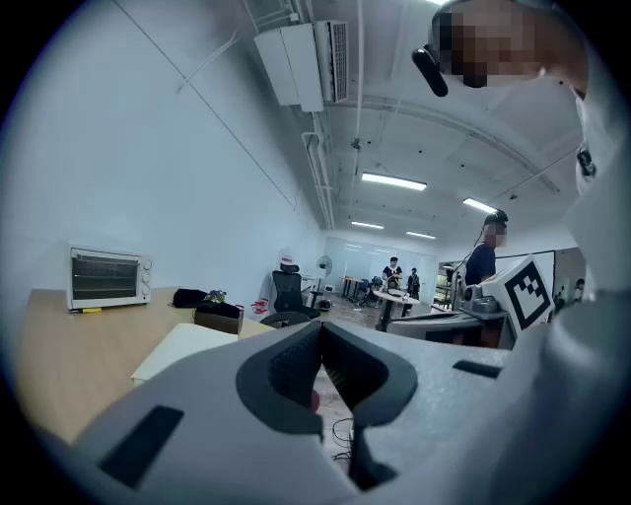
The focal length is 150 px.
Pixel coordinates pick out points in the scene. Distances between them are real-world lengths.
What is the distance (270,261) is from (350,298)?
3.281m

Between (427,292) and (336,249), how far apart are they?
137.65 inches

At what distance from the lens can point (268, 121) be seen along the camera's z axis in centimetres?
145.7

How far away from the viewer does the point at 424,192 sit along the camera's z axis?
3357 millimetres

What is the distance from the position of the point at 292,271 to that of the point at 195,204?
1748mm

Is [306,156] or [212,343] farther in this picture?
[306,156]

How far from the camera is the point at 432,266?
433.7 centimetres

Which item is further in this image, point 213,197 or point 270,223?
point 270,223

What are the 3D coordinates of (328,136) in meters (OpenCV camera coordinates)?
(0.170, -1.837, 2.062)

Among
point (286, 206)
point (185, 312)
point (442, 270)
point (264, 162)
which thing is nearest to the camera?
point (185, 312)

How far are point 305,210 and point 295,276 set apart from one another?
1.812 metres

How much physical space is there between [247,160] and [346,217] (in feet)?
14.146

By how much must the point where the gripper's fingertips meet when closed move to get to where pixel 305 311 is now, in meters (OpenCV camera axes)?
(-0.190, 0.796, 1.854)

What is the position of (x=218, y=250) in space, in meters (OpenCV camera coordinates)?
(-0.942, 0.001, 1.250)

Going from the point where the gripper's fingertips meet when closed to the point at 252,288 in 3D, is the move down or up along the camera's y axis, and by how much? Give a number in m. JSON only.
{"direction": "down", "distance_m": 0.488}

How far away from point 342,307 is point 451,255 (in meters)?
3.980

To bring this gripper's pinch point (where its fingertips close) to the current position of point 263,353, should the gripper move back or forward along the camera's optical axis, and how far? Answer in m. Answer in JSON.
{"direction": "back", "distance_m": 0.049}

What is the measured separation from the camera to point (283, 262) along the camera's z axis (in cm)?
253.1

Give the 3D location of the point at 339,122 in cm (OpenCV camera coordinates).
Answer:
(37.1, -222.0, 211.2)

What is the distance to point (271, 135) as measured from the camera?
1615 mm

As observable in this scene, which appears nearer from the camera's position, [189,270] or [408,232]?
[189,270]

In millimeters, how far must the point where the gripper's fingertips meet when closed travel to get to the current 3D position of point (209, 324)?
665

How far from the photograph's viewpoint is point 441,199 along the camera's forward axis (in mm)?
3329

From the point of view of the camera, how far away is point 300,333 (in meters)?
0.087

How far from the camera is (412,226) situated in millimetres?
4699

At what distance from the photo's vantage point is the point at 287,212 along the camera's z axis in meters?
2.630

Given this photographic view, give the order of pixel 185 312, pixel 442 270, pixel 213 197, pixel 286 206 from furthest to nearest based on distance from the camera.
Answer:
pixel 442 270 → pixel 286 206 → pixel 213 197 → pixel 185 312
